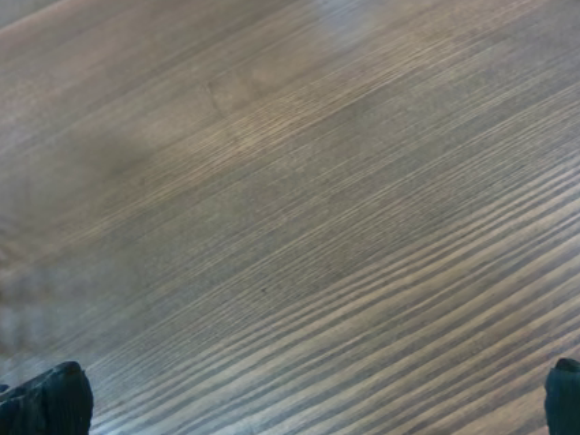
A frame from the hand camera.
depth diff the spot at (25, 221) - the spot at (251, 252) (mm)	72
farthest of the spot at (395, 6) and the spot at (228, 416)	spot at (395, 6)
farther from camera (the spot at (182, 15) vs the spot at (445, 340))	spot at (182, 15)
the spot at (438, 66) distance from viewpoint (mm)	318
